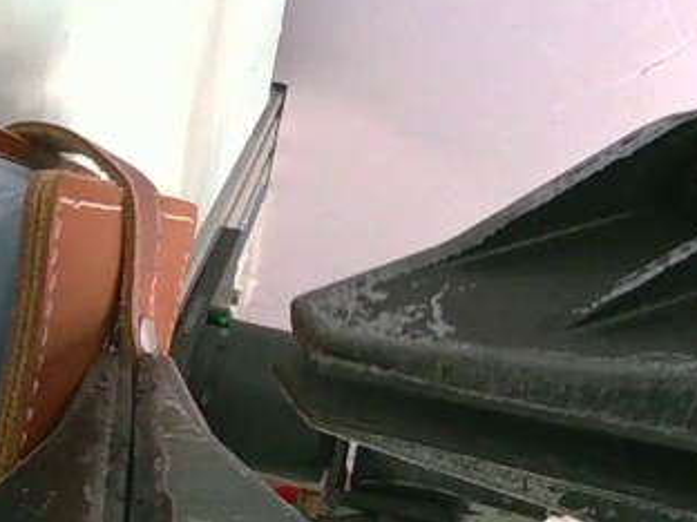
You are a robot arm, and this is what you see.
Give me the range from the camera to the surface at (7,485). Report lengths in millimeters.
88 mm, roughly.
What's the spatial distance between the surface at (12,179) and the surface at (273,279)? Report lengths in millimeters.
I get 640 mm.
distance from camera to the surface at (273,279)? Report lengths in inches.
It's about 29.3 in away.
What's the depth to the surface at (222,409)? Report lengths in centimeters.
The camera is 39.7 cm from the surface at (222,409).
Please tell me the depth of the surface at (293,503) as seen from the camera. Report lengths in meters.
Estimated at 0.417 m.
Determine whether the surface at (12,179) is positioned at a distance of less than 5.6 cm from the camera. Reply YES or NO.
NO.
